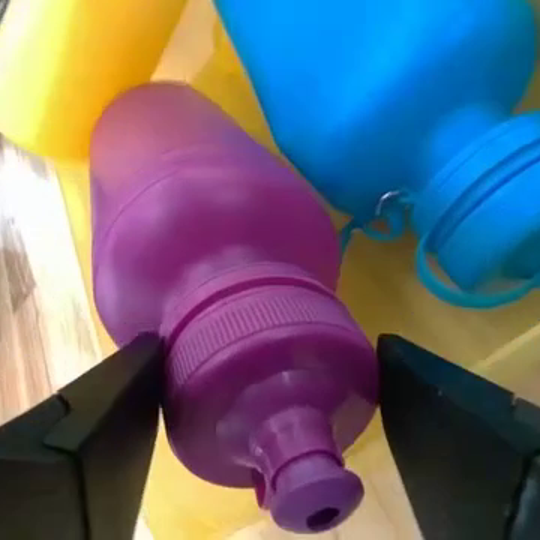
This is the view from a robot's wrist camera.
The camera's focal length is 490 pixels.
In the wrist view, the vertical jog that puts the tool tip in line with the purple bottle at pixel [230, 324] is 15 mm up.
